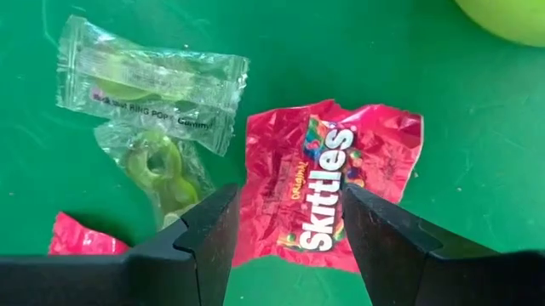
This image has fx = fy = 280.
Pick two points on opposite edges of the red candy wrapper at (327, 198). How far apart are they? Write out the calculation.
Actual size ≈ 7.3 cm
Edge pixels: (321, 266), (337, 104)
Size in pixels = √((337 - 321)² + (266 - 104)²) = 163 px
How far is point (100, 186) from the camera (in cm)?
13.3
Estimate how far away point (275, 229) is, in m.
0.122
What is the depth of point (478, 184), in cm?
12.7
